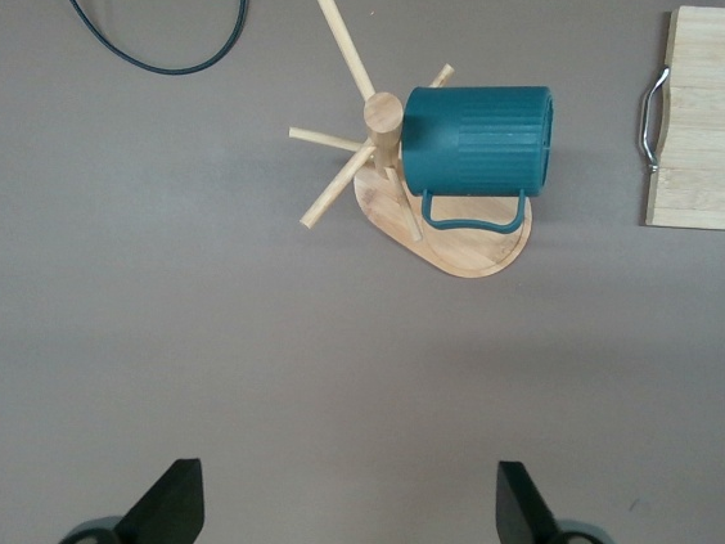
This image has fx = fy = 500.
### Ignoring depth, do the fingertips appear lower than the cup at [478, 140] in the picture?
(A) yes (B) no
(A)

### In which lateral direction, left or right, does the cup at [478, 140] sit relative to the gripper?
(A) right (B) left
(A)

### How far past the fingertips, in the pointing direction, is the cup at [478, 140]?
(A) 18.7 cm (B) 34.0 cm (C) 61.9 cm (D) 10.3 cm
(A)

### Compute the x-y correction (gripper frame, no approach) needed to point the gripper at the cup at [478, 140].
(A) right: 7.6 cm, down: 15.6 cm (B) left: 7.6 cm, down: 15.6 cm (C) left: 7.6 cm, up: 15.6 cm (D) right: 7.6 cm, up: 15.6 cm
(D)

